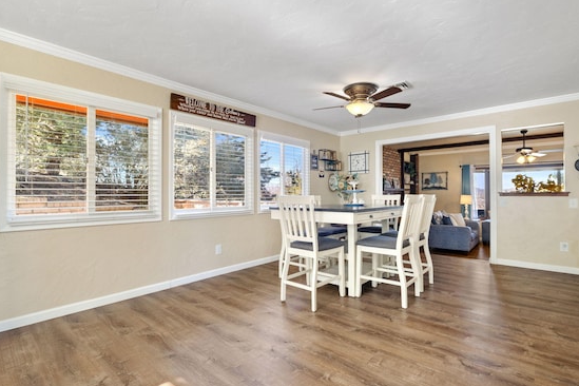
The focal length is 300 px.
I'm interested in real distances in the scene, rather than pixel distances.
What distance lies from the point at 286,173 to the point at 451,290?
2.92m

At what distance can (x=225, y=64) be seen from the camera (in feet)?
10.0

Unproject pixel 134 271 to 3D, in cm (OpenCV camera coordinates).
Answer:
(-161, 82, 318)

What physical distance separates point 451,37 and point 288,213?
6.81 feet

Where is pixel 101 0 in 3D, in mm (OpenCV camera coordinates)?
(-1258, -1292, 2069)

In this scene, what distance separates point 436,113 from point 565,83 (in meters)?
1.57

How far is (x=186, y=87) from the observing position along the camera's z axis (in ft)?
11.9

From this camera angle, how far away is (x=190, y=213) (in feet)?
12.1

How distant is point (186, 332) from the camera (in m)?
2.34

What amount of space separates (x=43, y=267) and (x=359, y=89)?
11.2ft

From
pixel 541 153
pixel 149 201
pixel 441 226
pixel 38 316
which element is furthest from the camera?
pixel 541 153

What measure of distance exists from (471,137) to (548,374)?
611 cm

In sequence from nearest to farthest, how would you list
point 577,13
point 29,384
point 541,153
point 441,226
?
point 29,384, point 577,13, point 441,226, point 541,153

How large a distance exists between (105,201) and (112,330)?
1251 millimetres

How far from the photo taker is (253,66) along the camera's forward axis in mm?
3099

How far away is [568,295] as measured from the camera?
299 cm

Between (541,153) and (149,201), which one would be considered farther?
(541,153)

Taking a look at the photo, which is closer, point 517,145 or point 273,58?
point 273,58

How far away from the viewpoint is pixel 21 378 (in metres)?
1.80

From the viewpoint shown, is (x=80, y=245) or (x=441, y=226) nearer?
(x=80, y=245)

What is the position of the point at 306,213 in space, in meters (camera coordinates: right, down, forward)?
(0.16, 0.19, 2.79)

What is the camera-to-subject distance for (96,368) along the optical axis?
188 centimetres

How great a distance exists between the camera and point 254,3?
2077 millimetres
